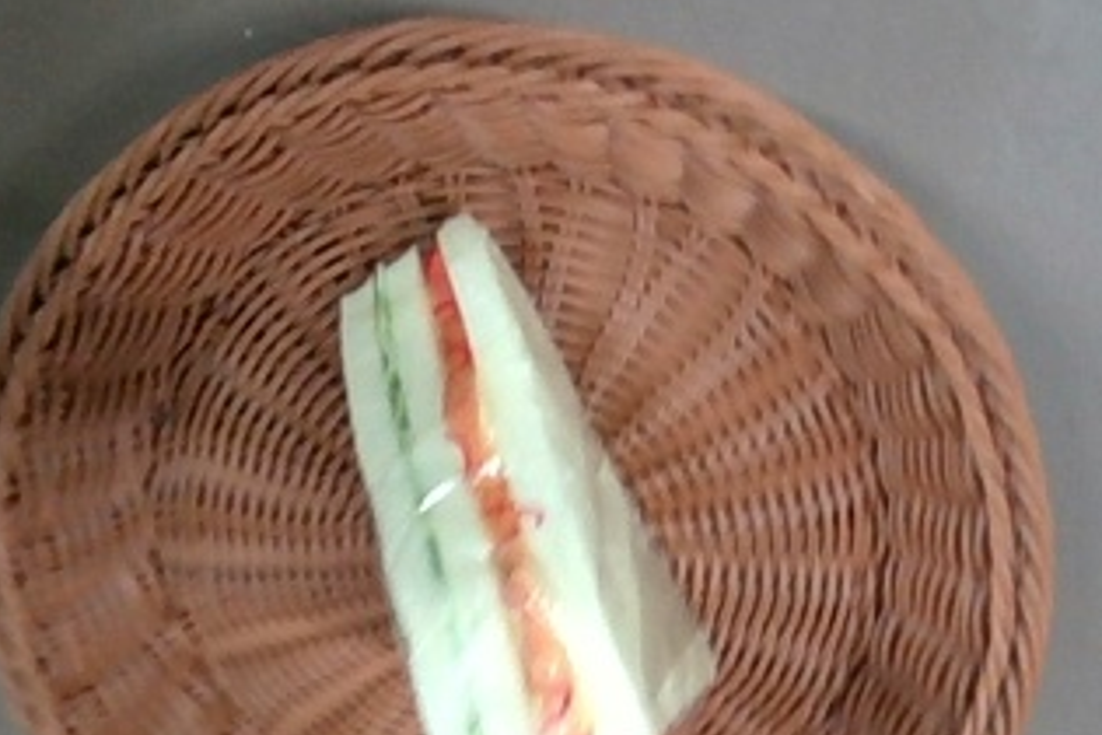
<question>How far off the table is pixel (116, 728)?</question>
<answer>Its height is 0.040 m.</answer>
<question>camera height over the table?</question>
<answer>It's 0.382 m up.</answer>
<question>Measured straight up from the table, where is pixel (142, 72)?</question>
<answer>Its height is 0.000 m.</answer>
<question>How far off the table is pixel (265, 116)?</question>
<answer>It's 0.056 m up.</answer>
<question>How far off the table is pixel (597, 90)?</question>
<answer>It's 0.057 m up.</answer>
